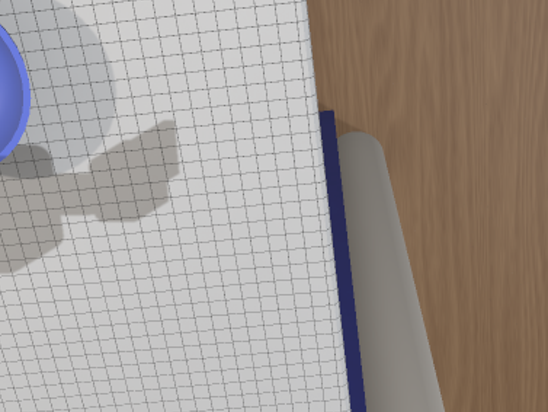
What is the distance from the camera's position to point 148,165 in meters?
0.367

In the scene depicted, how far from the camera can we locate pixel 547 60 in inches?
46.67

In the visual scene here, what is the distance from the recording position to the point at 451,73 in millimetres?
1200

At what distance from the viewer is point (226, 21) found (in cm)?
33.4

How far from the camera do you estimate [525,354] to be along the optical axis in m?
1.440

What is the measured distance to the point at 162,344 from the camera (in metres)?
0.414

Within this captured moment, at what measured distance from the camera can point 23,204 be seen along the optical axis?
0.378m

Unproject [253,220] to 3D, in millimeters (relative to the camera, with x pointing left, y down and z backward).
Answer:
(10, 7, -379)

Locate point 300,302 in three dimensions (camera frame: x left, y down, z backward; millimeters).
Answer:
(-13, 47, -399)

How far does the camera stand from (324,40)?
118.1 centimetres

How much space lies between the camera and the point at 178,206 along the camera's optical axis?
376 mm

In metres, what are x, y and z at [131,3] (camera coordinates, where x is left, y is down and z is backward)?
(0.060, -0.085, -0.332)
